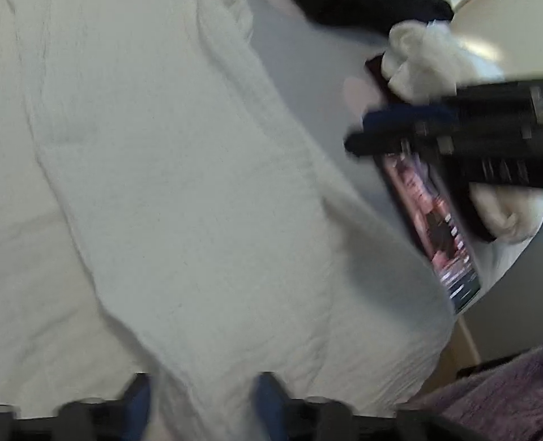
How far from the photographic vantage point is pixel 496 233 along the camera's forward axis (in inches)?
14.66

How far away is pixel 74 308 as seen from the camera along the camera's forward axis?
0.16 m

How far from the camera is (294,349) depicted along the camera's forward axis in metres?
0.20

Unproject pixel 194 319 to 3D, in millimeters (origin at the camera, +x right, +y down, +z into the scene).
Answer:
(-34, 44, 185)

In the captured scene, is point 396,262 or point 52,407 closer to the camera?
point 52,407

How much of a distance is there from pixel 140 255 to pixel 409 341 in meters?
0.18

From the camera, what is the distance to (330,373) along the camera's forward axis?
0.709ft

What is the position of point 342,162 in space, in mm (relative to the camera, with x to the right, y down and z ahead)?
(55, -45, 322)

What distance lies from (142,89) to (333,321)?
175 millimetres

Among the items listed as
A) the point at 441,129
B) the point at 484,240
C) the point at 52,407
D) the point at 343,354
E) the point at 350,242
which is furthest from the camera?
the point at 484,240

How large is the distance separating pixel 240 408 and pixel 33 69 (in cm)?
21.1

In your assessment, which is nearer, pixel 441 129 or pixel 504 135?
pixel 504 135

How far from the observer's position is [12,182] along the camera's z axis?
167 millimetres

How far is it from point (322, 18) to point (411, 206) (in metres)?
0.23

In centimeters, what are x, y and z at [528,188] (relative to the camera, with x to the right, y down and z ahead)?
(11.5, -1.8, 16.3)

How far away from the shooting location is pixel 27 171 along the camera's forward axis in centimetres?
17.4

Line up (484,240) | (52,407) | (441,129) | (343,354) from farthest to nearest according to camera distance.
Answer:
(484,240), (343,354), (441,129), (52,407)

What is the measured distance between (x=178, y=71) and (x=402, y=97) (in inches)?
9.41

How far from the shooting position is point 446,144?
0.19m

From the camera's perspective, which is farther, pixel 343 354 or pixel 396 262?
pixel 396 262

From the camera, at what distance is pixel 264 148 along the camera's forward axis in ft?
0.85

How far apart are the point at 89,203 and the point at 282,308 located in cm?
10.6

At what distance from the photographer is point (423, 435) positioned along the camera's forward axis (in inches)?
3.12
